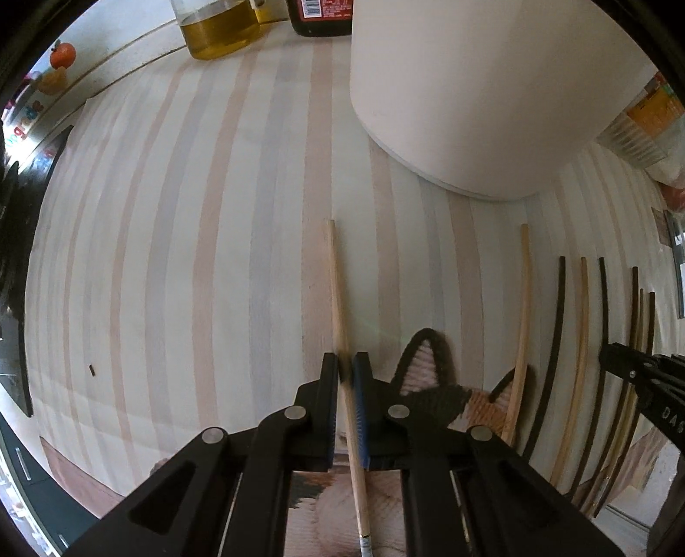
Question: What depth does the camera see the point at column 281, row 102 at? [centimetres] Reply in plain English.
Answer: Around 15.6 cm.

Question: The point at column 357, row 293 and the point at column 323, row 421: which is further from the camera? Reply in plain English.
Answer: It would be the point at column 357, row 293.

Question: How far into the scene is the point at column 416, row 328, counting from the camera? [centimetres] Reply in plain English.
Answer: Around 13.2 cm.

Question: What depth would a depth sensor at the camera report for the point at column 522, row 344? [centimetres] Reply in plain English.
Answer: Approximately 12.8 cm.

Question: For this image, determine the depth of the point at column 224, row 413. [centimetres] Reply in plain English.
Answer: 12.3 cm, roughly.

Question: What's the z-distance of the point at column 516, row 201 from the camera? [centimetres] Reply in plain English.
Answer: 14.4 cm or so.

